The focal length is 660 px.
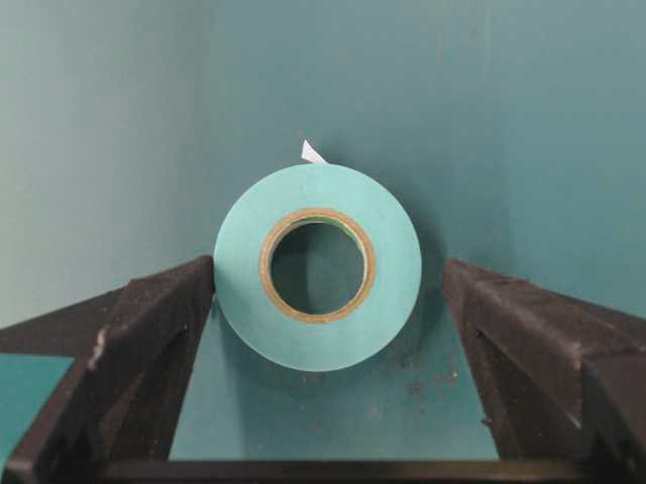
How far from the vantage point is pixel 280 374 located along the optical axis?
177 millimetres

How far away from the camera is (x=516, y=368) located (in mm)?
128

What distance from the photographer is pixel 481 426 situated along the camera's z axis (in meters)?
0.176

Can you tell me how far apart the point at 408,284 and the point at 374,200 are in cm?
2.4

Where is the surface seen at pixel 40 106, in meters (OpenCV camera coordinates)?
(-0.079, -0.042, 0.187)

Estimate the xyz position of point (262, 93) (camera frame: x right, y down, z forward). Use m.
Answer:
(-0.016, -0.045, 0.187)

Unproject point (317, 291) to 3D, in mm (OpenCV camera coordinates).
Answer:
(0, 11, 180)

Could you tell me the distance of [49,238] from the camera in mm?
182

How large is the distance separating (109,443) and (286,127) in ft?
0.335

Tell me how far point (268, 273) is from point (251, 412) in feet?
0.126

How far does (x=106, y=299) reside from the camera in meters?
0.115

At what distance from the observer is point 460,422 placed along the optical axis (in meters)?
0.176

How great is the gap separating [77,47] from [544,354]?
0.156 m

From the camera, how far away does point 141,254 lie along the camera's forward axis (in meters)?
0.181

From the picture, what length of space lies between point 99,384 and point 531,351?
6.6 centimetres

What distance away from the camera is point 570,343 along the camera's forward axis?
9.5 centimetres

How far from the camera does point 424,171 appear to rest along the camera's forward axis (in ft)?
0.603

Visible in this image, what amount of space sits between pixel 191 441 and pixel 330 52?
0.115 m
